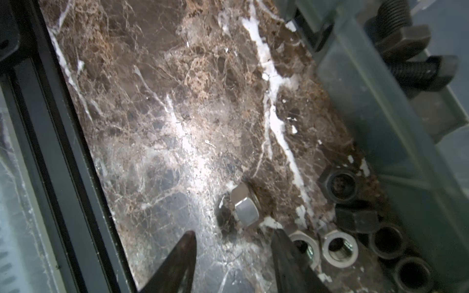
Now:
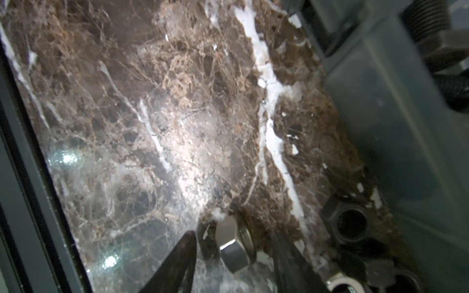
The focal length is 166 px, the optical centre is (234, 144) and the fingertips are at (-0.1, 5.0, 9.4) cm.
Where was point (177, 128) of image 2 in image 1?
[197, 116]
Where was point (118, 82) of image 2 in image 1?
[148, 81]
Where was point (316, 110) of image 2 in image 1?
[311, 97]
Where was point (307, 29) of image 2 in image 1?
[300, 32]
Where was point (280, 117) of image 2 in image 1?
[281, 104]
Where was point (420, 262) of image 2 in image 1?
[402, 216]
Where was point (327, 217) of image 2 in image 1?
[322, 182]
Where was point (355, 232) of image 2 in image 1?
[346, 194]
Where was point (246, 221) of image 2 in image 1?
[255, 191]
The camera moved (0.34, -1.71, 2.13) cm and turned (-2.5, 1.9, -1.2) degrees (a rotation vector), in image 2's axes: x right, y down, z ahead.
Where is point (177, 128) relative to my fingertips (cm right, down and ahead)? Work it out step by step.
Same point in image 1: (197, 116)
Lens distortion: small
Without the rotation = (197, 116) rotated by (2.5, -1.9, 1.2) degrees = (192, 107)
Shift in y = 107 − 128 = -21 px
Pixels from centre = 107 − 144 = -37 px
Depth = (focal length × move down − pixels from centre × move ahead) ÷ shift = (166 × (-1.71) − (-37) × 2.13) ÷ (-21) = (-283.86 − (-78.81)) ÷ (-21) = -205.05 ÷ (-21) = 9.8 cm
Right of the camera = (x − centre x) × depth ÷ focal length = (177 − 234) × 9.8 ÷ 166 = -3.4 cm
Down from the camera = (y − centre y) × depth ÷ focal length = (128 − 144) × 9.8 ÷ 166 = -0.9 cm
Offset = (right, down, depth) − fingertips = (-3.4, -0.9, 9.8) − (-0.1, 5.0, 9.4) = (-3.3, -5.9, 0.4) cm
Between the fingers? no
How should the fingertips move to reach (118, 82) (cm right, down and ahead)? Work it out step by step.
Same point in image 1: (148, 81)
Lens distortion: small
Without the rotation = (148, 81) rotated by (2.5, -1.9, 1.2) degrees = (141, 69)
Shift in x = 141 − 118 = 23 px
Pixels from centre = 141 − 234 = -93 px
Depth = (focal length × move right − pixels from centre × move ahead) ÷ shift = (166 × 0.34 − (-93) × 2.13) ÷ 23 = (56.44 − (-198.09)) ÷ 23 = 254.53 ÷ 23 = 11.1 cm
Right of the camera ≈ -7.8 cm
Down from the camera ≈ -3.8 cm
Offset = (right, down, depth) − fingertips = (-7.8, -3.8, 11.1) − (-0.1, 5.0, 9.4) = (-7.7, -8.8, 1.7) cm
Between the fingers? no
